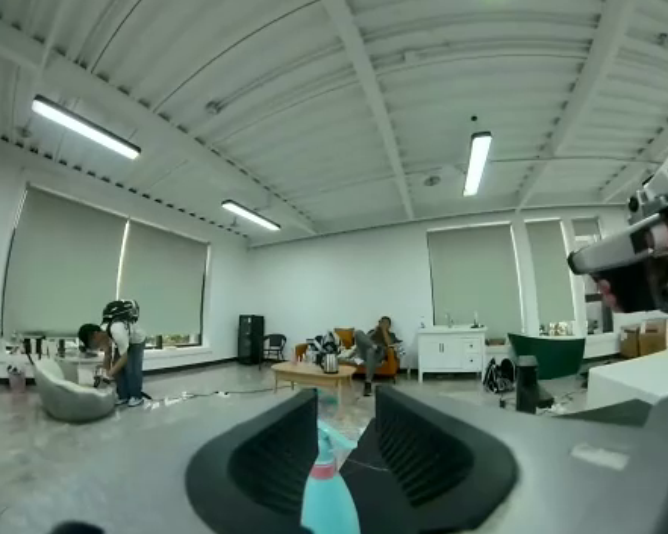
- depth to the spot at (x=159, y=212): 346 cm.
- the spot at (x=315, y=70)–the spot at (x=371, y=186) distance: 194 cm.
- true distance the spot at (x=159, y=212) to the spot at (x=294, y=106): 317 cm.
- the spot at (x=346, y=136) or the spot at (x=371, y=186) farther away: The spot at (x=371, y=186).
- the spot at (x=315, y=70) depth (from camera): 153 cm.
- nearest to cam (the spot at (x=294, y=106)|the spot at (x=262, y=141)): The spot at (x=294, y=106).
